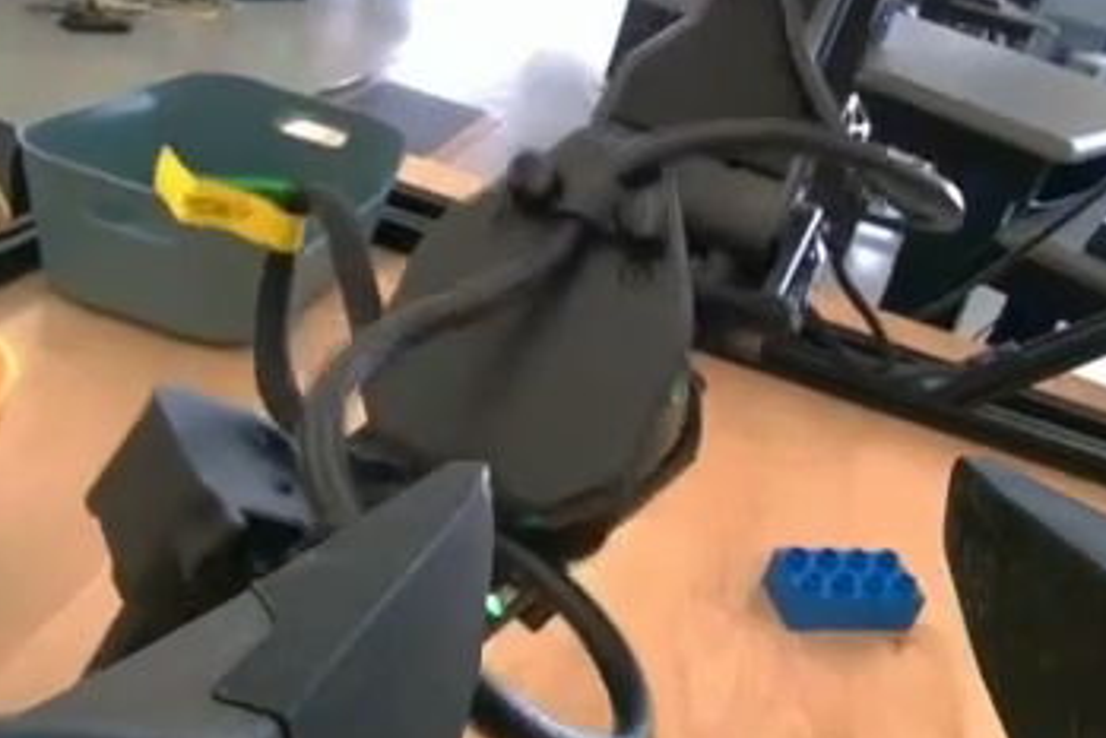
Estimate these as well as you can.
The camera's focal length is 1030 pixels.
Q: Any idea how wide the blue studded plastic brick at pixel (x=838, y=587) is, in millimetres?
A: I'd estimate 35 mm.
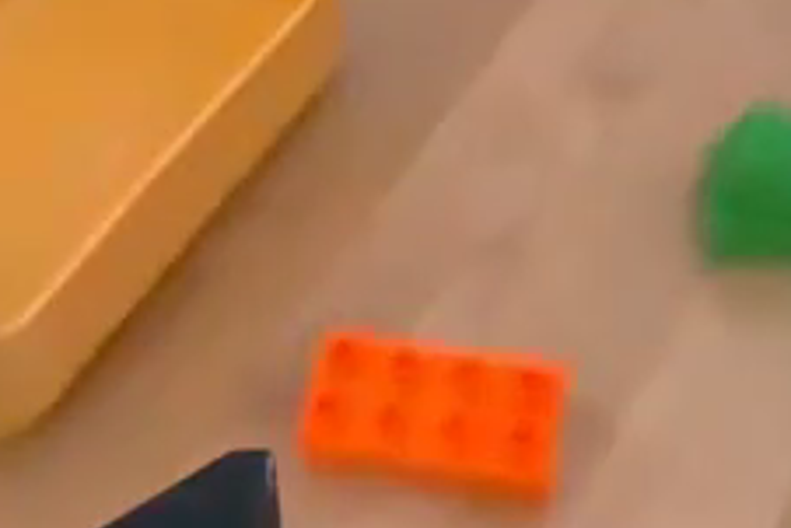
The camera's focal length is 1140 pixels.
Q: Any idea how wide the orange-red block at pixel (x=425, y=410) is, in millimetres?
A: I'd estimate 33 mm.
